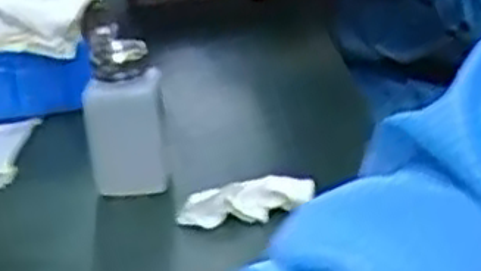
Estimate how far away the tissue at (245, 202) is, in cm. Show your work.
Endpoints: (177, 218), (315, 189)
True size ≈ 9.5 cm
Apparent size = sqrt((315 - 177)^2 + (218 - 189)^2) = 141 px
Focal length ≈ 950 px
Depth = focal length * true size / apparent size = 950 * 9.5 / 141 = 64.0 cm
